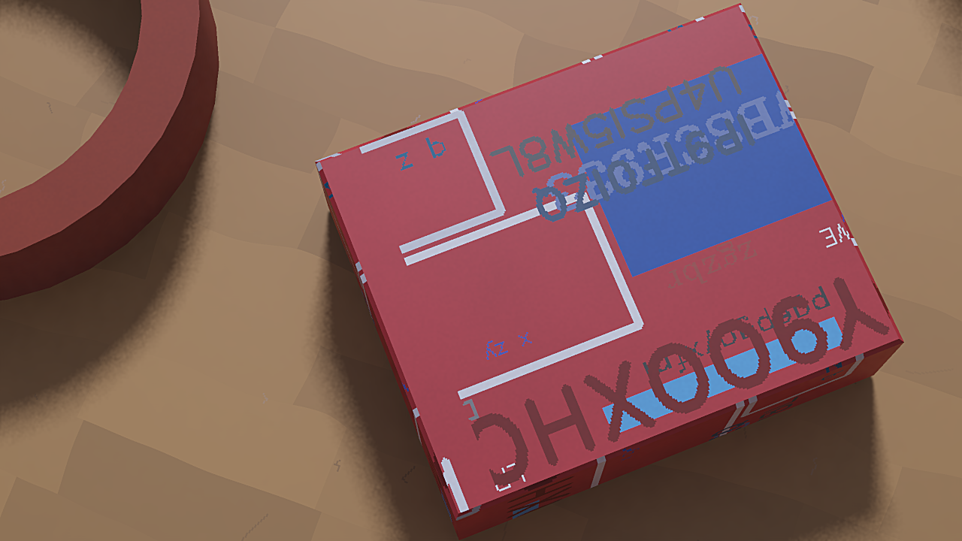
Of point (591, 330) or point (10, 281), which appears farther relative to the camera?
point (10, 281)

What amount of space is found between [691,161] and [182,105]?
0.313ft

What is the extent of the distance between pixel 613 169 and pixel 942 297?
2.85 inches

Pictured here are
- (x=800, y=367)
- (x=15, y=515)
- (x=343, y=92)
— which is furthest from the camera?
(x=343, y=92)

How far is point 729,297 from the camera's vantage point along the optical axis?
307 mm

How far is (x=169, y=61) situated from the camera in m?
0.325

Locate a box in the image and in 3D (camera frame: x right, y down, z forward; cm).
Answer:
(605, 268), at (2.2, 0.0, 30.9)

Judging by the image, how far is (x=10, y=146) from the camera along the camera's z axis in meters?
0.346

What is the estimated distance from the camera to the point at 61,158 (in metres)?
0.345

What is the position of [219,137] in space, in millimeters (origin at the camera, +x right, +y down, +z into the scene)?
(-52, -27, 346)

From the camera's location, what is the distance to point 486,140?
316mm

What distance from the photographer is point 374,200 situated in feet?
1.028

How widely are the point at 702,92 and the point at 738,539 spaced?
83 millimetres

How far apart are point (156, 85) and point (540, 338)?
87mm

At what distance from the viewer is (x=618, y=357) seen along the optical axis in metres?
0.304

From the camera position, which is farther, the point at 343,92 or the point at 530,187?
the point at 343,92

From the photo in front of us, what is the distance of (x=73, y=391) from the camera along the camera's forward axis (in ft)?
1.088

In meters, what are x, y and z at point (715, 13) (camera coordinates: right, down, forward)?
(0.044, -0.048, 0.324)
